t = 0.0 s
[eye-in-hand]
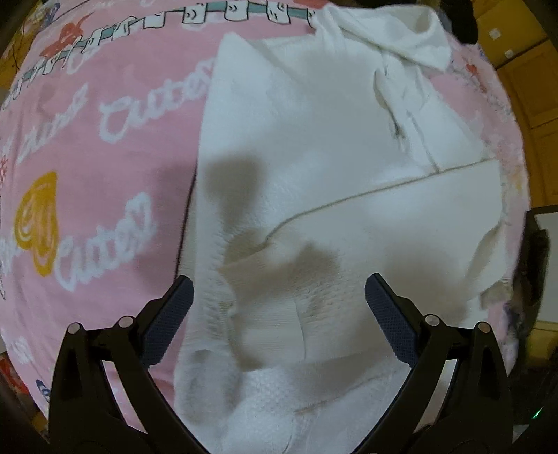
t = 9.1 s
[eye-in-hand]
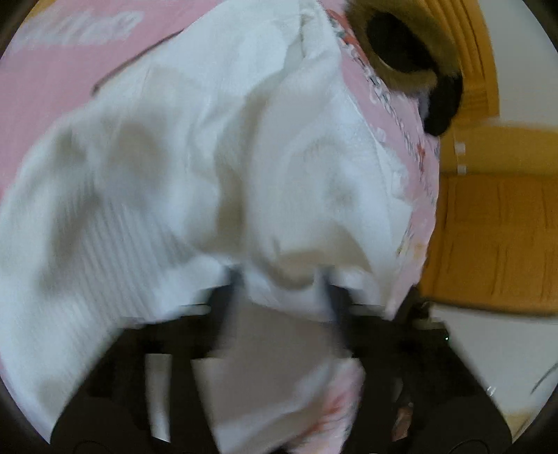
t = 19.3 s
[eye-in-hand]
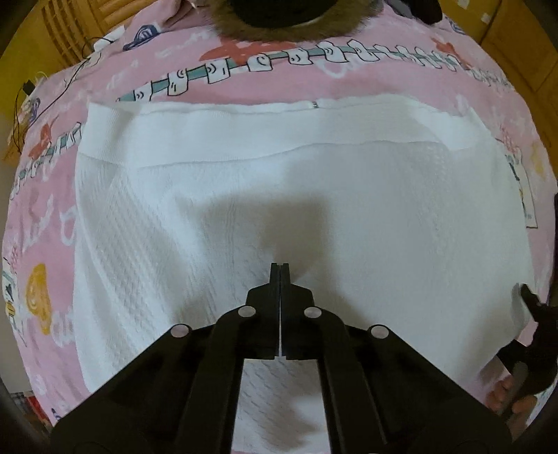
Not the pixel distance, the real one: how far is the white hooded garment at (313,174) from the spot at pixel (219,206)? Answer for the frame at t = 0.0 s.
8.5 centimeters
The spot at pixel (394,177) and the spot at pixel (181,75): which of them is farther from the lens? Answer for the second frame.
Looks like the spot at pixel (394,177).
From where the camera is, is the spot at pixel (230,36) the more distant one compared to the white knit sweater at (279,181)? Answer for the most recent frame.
Yes.
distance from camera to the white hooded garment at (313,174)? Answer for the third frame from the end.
Maybe 18.6 centimeters.
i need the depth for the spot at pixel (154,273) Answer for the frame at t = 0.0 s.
Approximately 15.6 centimeters.
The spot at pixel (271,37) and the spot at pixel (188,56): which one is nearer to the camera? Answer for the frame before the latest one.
It's the spot at pixel (188,56).
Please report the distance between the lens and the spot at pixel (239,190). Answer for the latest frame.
Looks like 17.4 centimeters.
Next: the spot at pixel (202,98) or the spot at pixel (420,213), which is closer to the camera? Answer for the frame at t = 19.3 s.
That's the spot at pixel (420,213).
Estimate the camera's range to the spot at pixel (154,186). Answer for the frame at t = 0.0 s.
Looks like 16.2 centimeters.
